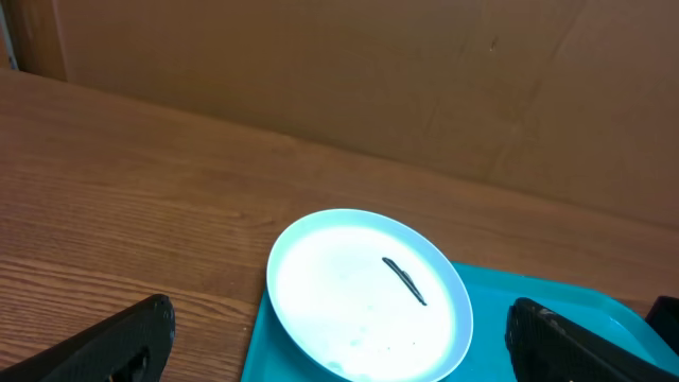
> camera distance: the spot at pixel (x=381, y=243) less than the spot at pixel (x=515, y=219)?
yes
> Need depth of the spot at pixel (x=131, y=229) from the camera. (in inches)
12.8 inches
> distance camera the spot at pixel (x=24, y=138)
(in inches)
15.9 inches
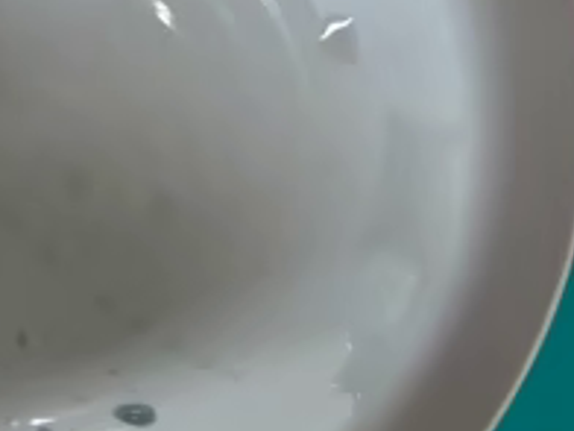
> Need depth of the spot at pixel (x=203, y=1) from the camera. (in inches)
6.5 inches
> distance camera the spot at pixel (x=563, y=21)
(in inches)
6.4 inches
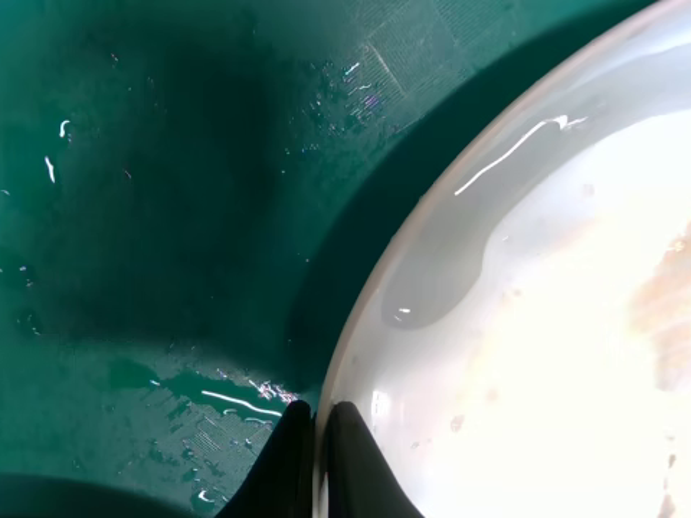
> Need depth of the spot at pixel (x=631, y=288) from the camera. (in inches)
4.1 inches
> distance camera the spot at pixel (x=61, y=104)
(in inches)
3.1 inches
